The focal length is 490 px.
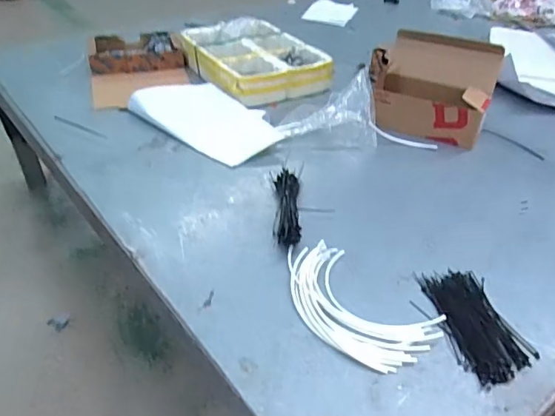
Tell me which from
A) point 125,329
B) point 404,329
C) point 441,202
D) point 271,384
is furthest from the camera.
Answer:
point 125,329

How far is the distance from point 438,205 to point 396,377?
0.356m

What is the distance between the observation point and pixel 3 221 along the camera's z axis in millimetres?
1382

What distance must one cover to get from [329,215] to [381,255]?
0.364 feet

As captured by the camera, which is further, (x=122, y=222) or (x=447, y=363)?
(x=122, y=222)

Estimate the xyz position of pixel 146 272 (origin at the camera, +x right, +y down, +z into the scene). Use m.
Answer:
(-0.176, 0.087, 0.664)

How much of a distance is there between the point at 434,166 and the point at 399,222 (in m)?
0.184

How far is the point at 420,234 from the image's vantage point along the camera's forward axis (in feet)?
2.464

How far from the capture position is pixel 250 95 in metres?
1.035

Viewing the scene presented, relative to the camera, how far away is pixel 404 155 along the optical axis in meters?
0.932

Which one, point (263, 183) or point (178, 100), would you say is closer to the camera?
point (263, 183)

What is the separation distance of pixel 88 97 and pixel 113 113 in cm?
12.0

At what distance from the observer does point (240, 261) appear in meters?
0.691

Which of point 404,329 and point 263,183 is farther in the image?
point 263,183

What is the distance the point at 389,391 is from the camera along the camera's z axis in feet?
1.745

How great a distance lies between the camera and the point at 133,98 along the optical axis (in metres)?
0.997

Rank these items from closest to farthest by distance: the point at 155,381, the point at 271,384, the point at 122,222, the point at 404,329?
the point at 271,384
the point at 404,329
the point at 122,222
the point at 155,381

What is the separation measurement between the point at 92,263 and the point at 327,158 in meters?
0.700

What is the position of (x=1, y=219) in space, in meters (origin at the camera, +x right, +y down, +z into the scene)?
(-0.765, 0.032, 1.383)

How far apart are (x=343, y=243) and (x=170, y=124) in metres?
0.448

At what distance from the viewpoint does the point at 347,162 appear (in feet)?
3.059

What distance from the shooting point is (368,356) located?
0.561m

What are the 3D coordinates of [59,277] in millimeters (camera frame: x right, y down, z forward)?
(-560, 180, 1279)
